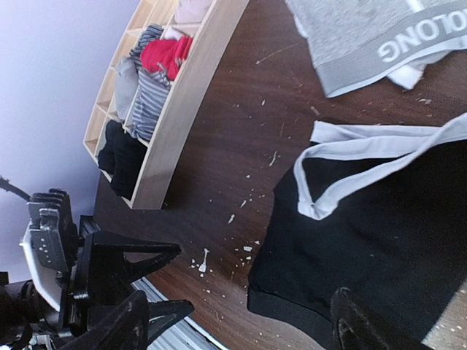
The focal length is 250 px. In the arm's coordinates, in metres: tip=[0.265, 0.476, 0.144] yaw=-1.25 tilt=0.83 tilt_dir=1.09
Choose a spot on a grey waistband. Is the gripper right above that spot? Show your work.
Grey waistband: at (432, 38)
Where the gripper would land: (330, 254)
Error right in the picture ≈ 0.115 m
Error up in the picture ≈ 0.166 m
Picture right, in the arm's axes = (cos(yaw), sin(yaw)) = (cos(-1.25), sin(-1.25)) = (0.315, -0.949)
Picture up, in the arm's axes = (-sin(yaw), cos(yaw)) = (0.949, 0.315)
Move = error right * picture right + error up * picture up = 0.115 * (0.315, -0.949) + 0.166 * (0.949, 0.315) = (0.194, -0.057) m
Goal = tip + move = (0.265, 0.476) + (0.194, -0.057) = (0.459, 0.419) m
Distance to move = sqrt(0.194^2 + (-0.057)^2) = 0.202 m
Lined up (within 0.02 m)? 0.202 >= 0.02, so no
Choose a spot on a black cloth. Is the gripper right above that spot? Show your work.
Black cloth: at (391, 244)
Where the gripper would land: (330, 254)
Error right in the picture ≈ 0.052 m
Error up in the picture ≈ 0.007 m
Picture right, in the arm's axes = (cos(yaw), sin(yaw)) = (cos(-1.25), sin(-1.25)) = (0.315, -0.949)
Picture up, in the arm's axes = (-sin(yaw), cos(yaw)) = (0.949, 0.315)
Move = error right * picture right + error up * picture up = 0.052 * (0.315, -0.949) + 0.007 * (0.949, 0.315) = (0.023, -0.047) m
Goal = tip + move = (0.265, 0.476) + (0.023, -0.047) = (0.288, 0.429) m
Distance to move = sqrt(0.023^2 + (-0.047)^2) = 0.052 m
Lined up (within 0.02 m)? 0.052 >= 0.02, so no
